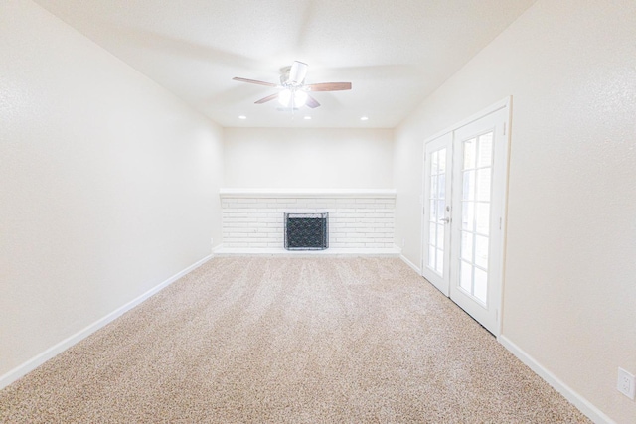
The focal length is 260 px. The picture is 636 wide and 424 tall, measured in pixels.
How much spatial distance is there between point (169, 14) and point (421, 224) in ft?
11.7

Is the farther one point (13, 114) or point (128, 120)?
point (128, 120)

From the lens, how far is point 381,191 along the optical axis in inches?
201

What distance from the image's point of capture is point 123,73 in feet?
8.36

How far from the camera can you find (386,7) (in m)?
1.78

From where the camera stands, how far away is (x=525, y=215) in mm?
1812

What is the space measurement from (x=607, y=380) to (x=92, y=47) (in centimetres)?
412

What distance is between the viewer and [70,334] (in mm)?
1996

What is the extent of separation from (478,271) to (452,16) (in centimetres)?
210

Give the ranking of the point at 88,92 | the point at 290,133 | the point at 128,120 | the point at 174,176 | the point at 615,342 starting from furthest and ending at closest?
the point at 290,133, the point at 174,176, the point at 128,120, the point at 88,92, the point at 615,342

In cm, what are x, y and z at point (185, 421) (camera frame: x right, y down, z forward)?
(-68, 107, 133)

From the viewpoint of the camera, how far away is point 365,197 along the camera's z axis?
16.8 feet

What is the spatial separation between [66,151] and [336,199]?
3.92m

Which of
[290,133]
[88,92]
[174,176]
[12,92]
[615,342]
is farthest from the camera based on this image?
[290,133]

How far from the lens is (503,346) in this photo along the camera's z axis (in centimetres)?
200

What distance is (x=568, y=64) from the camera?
149 cm

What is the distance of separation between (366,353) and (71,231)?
7.99 feet

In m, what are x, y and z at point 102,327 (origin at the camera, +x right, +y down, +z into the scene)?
(-1.88, 1.01, 2.28)

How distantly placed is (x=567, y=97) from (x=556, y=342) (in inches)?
56.6

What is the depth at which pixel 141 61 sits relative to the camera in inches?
99.3

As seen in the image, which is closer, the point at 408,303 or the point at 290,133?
the point at 408,303

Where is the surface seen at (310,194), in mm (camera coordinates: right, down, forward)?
(-147, -352, 5121)

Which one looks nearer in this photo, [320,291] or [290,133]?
[320,291]
